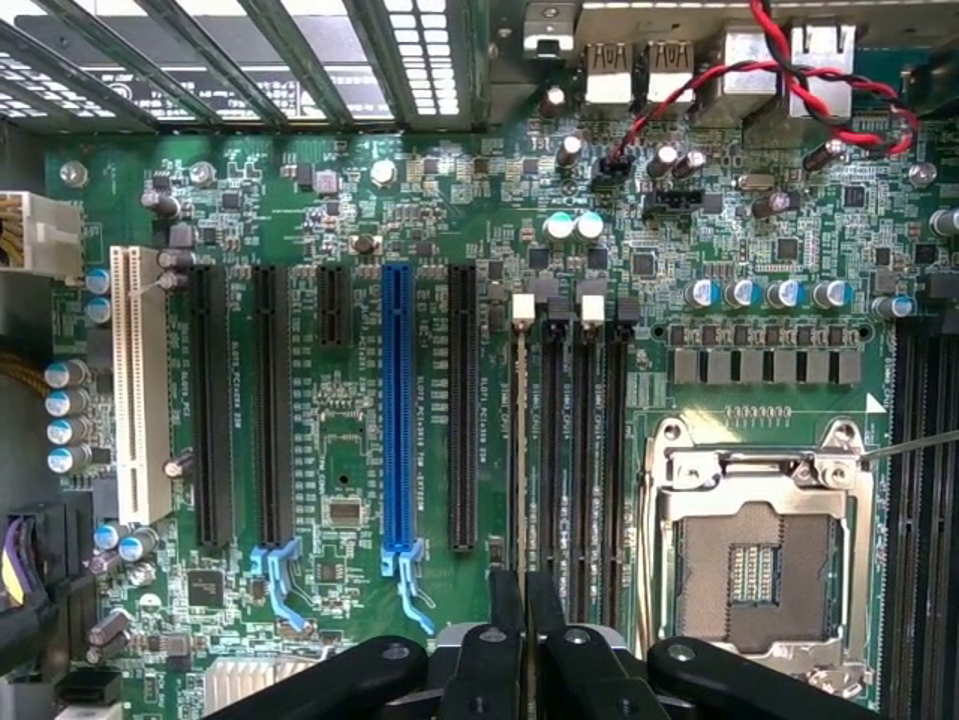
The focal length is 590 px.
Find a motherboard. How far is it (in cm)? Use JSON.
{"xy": [394, 368], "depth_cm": 18.7}
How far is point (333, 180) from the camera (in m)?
0.189
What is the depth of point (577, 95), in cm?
18.2
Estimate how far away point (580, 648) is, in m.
0.107
